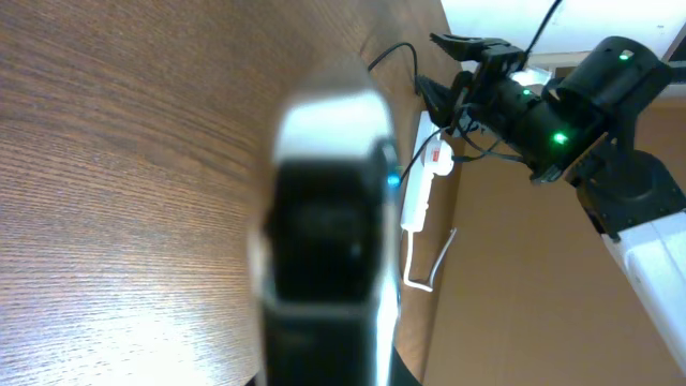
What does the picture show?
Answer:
A brown wood-grain surface seen past a blurry black and white object close to the camera, with a black robotic arm with green lights, a white power strip and some cables on the right.
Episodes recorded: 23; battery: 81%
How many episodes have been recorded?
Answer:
23 episodes have been recorded.
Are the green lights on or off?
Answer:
The green lights are on.
Checking: how far is the spot at (x=413, y=182) from my camera right now? Use metres.
Answer:
The depth of the spot at (x=413, y=182) is 0.581 metres.
what is distance of the point seen at (x=421, y=193) to the camera
Use metres.
Answer:
The point seen at (x=421, y=193) has a depth from the camera of 0.579 metres.
The point seen at (x=421, y=193) from the spot at (x=605, y=361), distance? Use metres.
Answer:
As the crow flies, the point seen at (x=421, y=193) to the spot at (x=605, y=361) is 0.576 metres.
For the spot at (x=582, y=269) and the spot at (x=653, y=198), how much farther from the camera is the first? Use metres.
Answer:
The spot at (x=582, y=269) is more remote from the camera than the spot at (x=653, y=198) by 0.513 metres.
